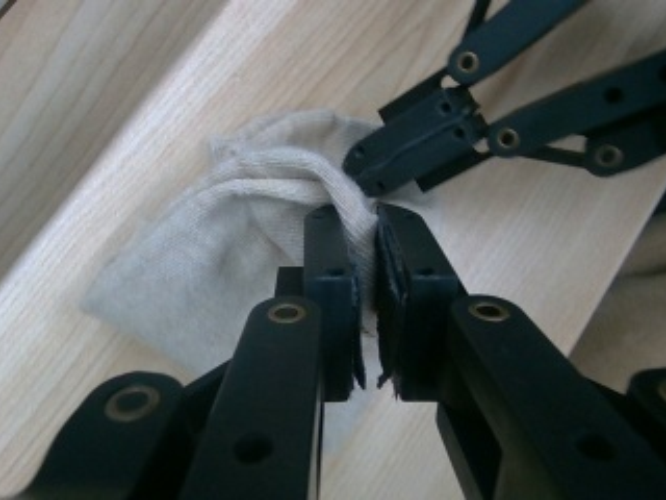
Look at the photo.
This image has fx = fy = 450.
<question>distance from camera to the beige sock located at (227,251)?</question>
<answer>0.126 m</answer>
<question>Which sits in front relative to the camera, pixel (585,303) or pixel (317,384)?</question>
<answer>pixel (317,384)</answer>
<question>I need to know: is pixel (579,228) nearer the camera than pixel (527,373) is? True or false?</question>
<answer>false</answer>
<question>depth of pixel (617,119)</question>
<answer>0.099 m</answer>
